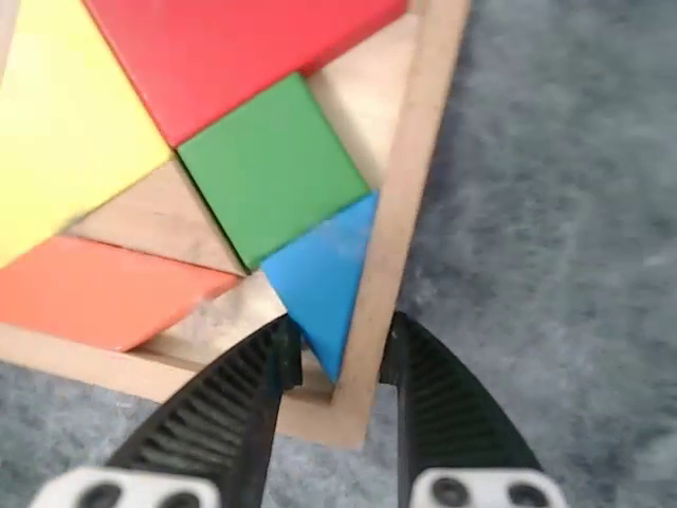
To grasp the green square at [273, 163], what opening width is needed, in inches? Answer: It's about 1.6 in across.
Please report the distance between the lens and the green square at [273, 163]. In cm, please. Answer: Somewhere near 13.5 cm.
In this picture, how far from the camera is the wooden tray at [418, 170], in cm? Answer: The camera is 12.8 cm from the wooden tray at [418, 170].
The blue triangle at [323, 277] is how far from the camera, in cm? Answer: I'd say 13.6 cm.
